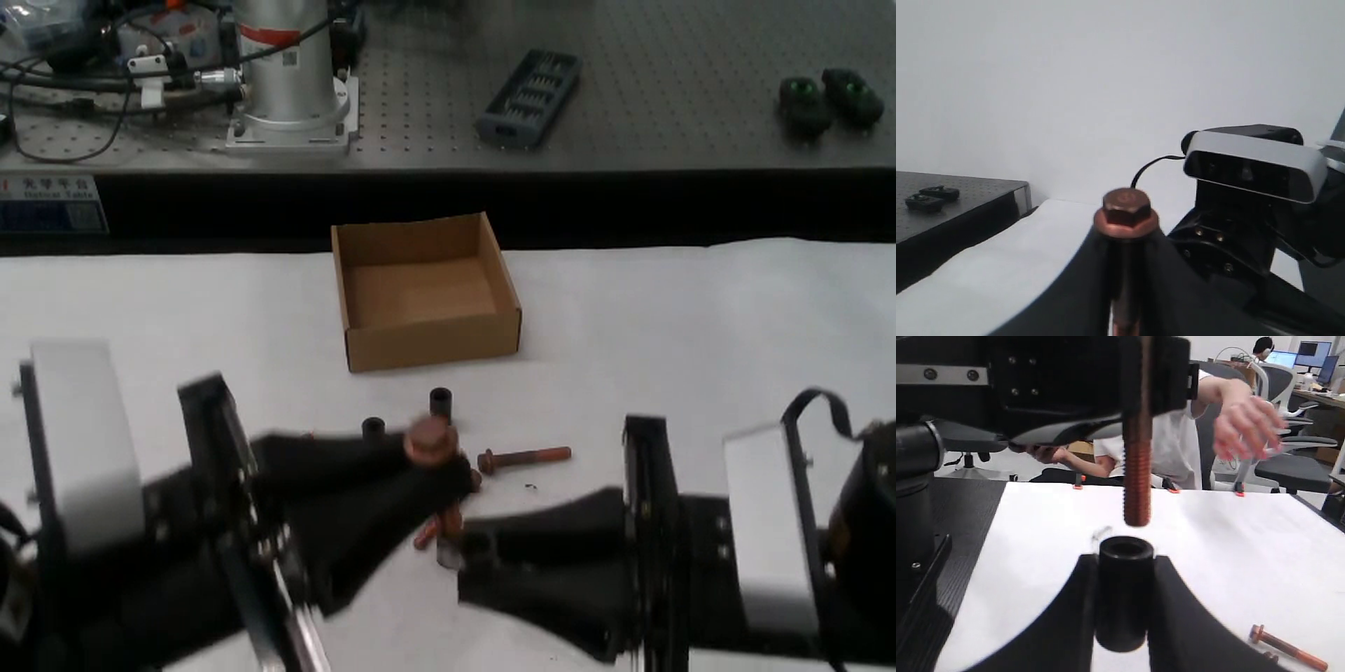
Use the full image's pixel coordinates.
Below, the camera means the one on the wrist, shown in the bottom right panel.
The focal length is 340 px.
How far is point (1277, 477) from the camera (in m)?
1.792
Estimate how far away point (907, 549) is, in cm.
35.4
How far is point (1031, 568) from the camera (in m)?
0.405
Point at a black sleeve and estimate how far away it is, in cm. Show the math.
Location: (1124, 577)
Opposite edges: (1120, 652), (1128, 537)
Span in pixels = √((1128 - 1120)² + (652 - 537)²) = 115 px
True span ≈ 3.8 cm
Distance from the camera = focal length · true span / span in pixels = 340 · 3.8 / 115 = 11.2 cm
